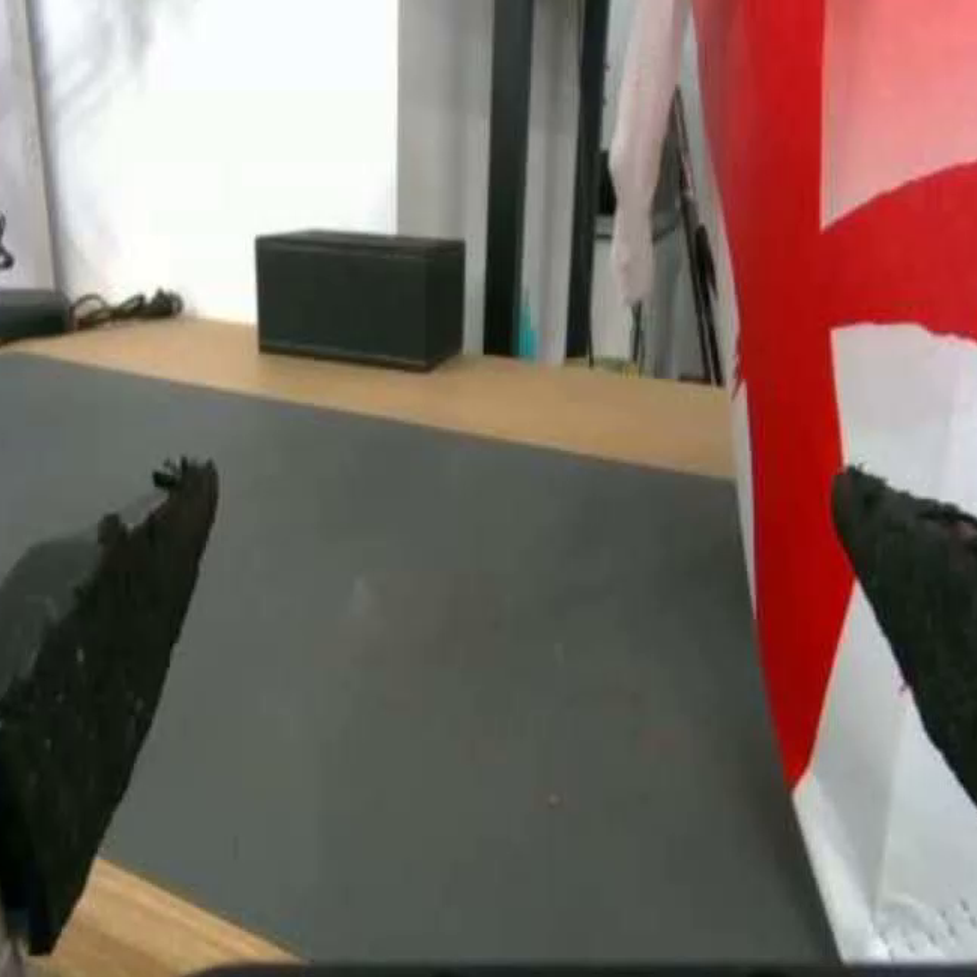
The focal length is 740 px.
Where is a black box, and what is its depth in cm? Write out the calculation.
Pixel: (359, 299)
Endpoints: (256, 293), (463, 306)
Apparent size = √((463 - 256)² + (306 - 293)²) = 207 px
Physical size ≈ 22.5 cm
Distance from the camera = focal length · physical size / apparent size = 740 · 22.5 / 207 = 80.4 cm
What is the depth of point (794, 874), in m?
0.236
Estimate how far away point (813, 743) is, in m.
0.215
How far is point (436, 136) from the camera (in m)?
0.928
